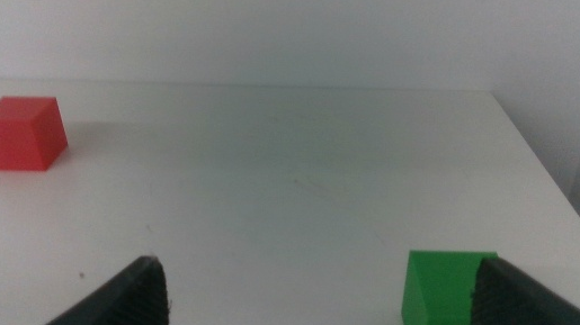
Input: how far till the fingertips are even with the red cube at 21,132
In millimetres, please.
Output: ~317 millimetres
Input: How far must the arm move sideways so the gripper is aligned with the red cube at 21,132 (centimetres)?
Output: 24.2 centimetres left
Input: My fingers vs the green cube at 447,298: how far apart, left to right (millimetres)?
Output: 70 millimetres right
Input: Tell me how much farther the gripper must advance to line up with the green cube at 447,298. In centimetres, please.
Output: ~11.5 centimetres
